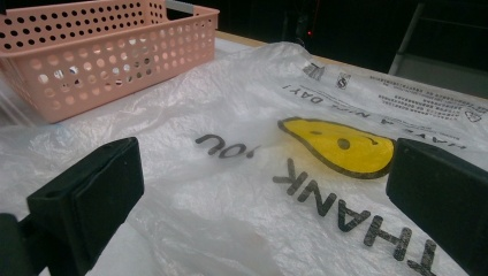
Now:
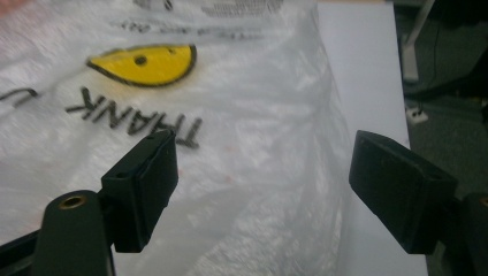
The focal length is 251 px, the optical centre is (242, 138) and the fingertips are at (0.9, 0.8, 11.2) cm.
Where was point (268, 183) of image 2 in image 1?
out of view
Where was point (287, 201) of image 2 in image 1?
out of view
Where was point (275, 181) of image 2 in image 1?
out of view
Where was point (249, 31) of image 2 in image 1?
[442, 136]
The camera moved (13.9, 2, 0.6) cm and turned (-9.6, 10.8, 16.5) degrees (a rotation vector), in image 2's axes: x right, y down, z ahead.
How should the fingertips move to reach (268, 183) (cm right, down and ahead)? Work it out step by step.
Same point in image 1: out of view, so can't triangulate
Depth ~ 15.9 cm
Right of the camera = (x - centre x) * depth / focal length = (268 - 242) * 15.9 / 251 = 1.6 cm
Down from the camera = (y - centre y) * depth / focal length = (183 - 138) * 15.9 / 251 = 2.9 cm
From the fingertips = (right, down, depth) - fingertips = (1.6, 2.9, 15.9) - (0.9, 0.8, 11.2) = (0.7, 2.1, 4.7) cm
If I closed now, would that point be between the fingertips? no
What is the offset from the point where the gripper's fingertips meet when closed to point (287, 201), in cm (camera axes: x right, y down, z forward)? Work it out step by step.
Same point in image 1: out of view, so can't triangulate
Depth ~ 14.8 cm
Right of the camera = (x - centre x) * depth / focal length = (287 - 242) * 14.8 / 251 = 2.7 cm
Down from the camera = (y - centre y) * depth / focal length = (201 - 138) * 14.8 / 251 = 3.7 cm
From the fingertips = (right, down, depth) - fingertips = (2.7, 3.7, 14.8) - (0.9, 0.8, 11.2) = (1.8, 2.9, 3.6) cm
If I closed now, would that point be between the fingertips? no
